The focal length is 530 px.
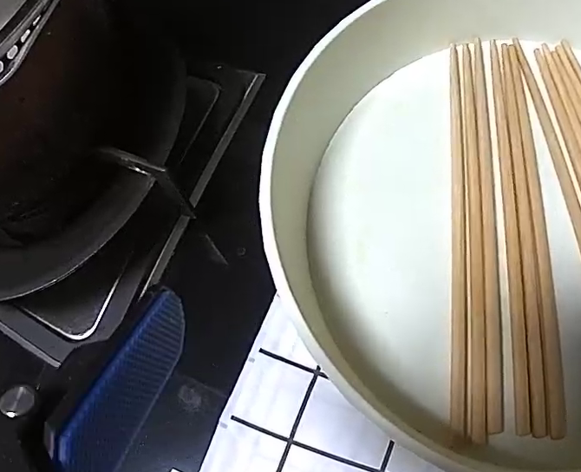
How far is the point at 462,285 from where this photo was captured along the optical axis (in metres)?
0.25

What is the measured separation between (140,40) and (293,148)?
14.9 cm

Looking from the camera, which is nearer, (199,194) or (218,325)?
(218,325)

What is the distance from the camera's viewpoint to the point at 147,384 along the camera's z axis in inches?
3.81

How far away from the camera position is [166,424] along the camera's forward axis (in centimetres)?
26.8

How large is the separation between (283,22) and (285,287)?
252 millimetres

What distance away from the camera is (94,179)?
280 millimetres

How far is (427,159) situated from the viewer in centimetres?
28.3

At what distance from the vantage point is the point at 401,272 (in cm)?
25.9

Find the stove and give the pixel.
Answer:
(192, 118)

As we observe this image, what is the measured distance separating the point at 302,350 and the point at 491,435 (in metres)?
0.10

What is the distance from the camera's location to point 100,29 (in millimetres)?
259

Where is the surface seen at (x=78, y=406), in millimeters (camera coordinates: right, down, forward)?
(-34, 28, 77)

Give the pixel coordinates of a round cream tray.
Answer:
(290,100)

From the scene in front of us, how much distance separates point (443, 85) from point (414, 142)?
0.152ft

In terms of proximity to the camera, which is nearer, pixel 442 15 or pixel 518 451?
pixel 518 451

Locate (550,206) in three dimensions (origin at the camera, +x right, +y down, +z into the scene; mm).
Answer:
(137, -13, 259)

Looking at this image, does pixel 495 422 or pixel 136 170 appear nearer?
pixel 495 422

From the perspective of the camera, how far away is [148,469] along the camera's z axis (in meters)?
0.26
